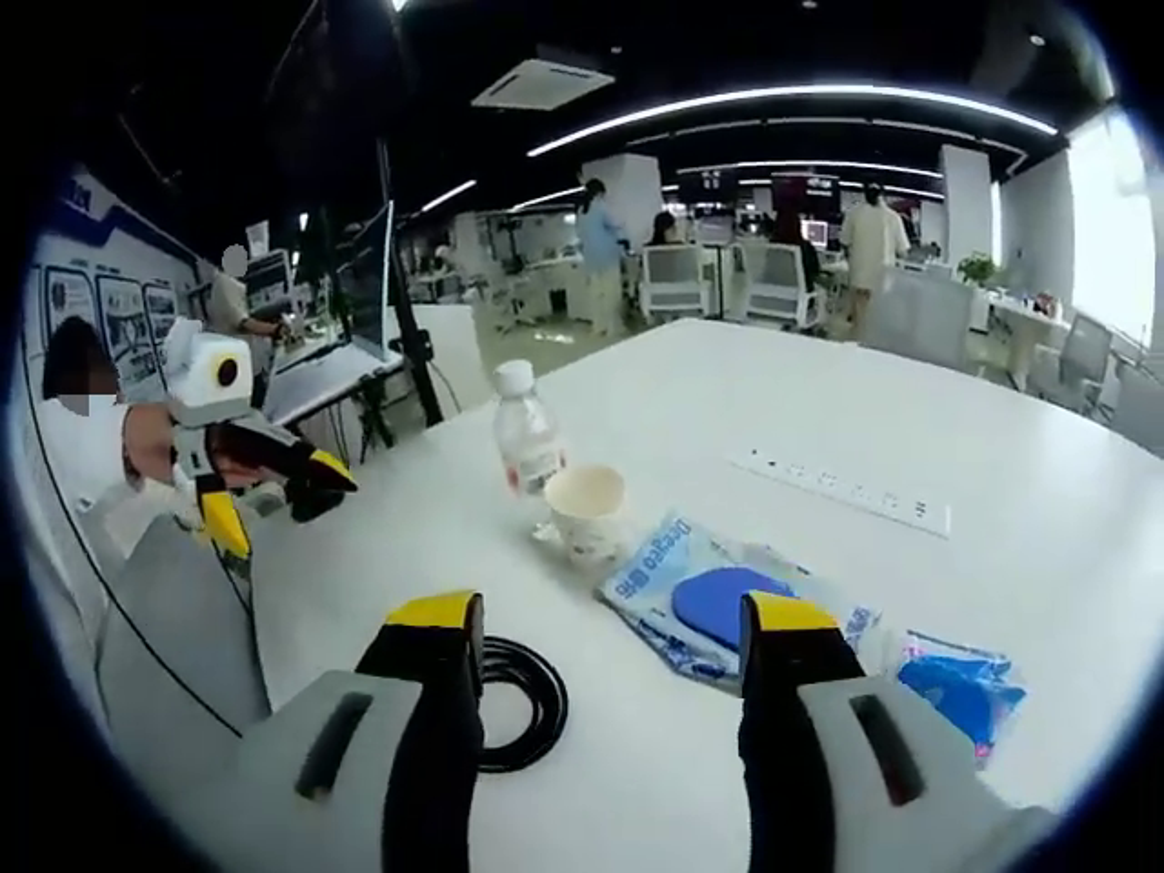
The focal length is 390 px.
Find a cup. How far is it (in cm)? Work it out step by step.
Position in the image: (584, 495)
Opposite edges: (584, 466), (584, 568)
Size in the image = 568 - 466 = 102 px
Actual size ~ 9.0 cm
Depth = focal length * actual size / size in the image = 390 * 9.0 / 102 = 34.4 cm
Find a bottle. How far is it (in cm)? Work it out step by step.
Position in the image: (522, 426)
Opposite edges: (507, 363), (542, 489)
Size in the image = sqrt((542 - 507)**2 + (489 - 363)**2) = 131 px
Actual size ~ 11.5 cm
Depth = focal length * actual size / size in the image = 390 * 11.5 / 131 = 34.2 cm
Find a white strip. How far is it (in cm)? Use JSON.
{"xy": [571, 137], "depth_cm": 401.0}
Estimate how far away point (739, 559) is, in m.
0.302
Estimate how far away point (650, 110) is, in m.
3.303
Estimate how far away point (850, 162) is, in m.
3.724
